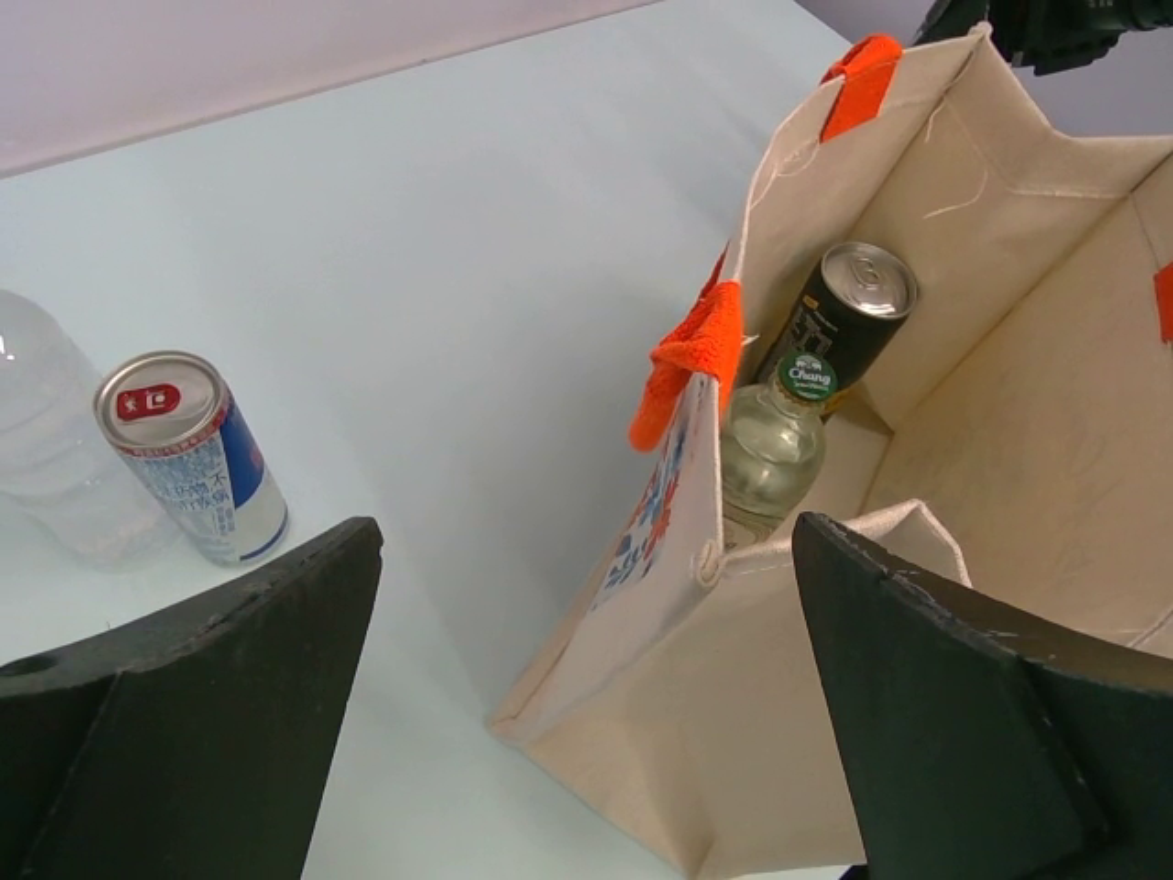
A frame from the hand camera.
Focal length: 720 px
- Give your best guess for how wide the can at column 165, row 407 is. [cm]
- ~5.2 centimeters
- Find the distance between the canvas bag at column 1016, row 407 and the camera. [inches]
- ~14.2 inches
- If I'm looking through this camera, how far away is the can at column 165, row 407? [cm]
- ~30.4 centimeters
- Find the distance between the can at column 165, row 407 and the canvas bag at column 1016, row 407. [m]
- ~0.401 meters
